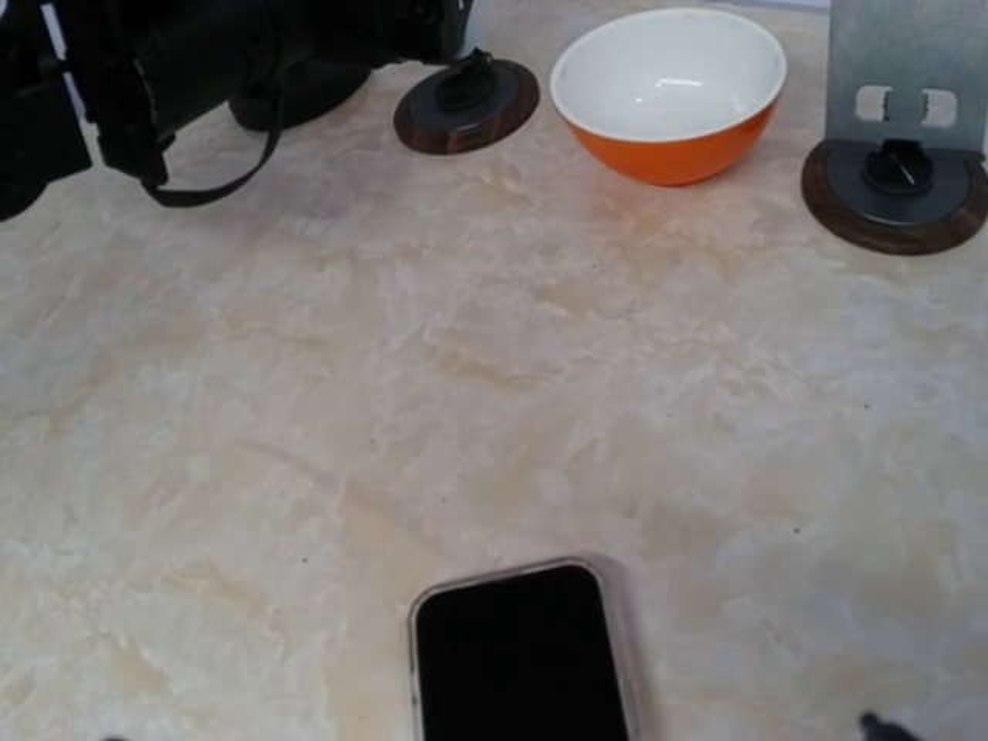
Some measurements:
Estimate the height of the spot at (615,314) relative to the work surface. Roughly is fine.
Its height is 0 mm.
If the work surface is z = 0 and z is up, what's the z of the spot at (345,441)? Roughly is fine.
It's 0 mm up.
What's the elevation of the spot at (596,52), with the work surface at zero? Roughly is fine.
It's 49 mm up.
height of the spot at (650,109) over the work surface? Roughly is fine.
It's 19 mm up.
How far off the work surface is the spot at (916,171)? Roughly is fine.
It's 15 mm up.
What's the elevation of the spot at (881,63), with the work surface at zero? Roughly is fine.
Its height is 81 mm.
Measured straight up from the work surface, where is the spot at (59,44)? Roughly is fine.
Its height is 190 mm.
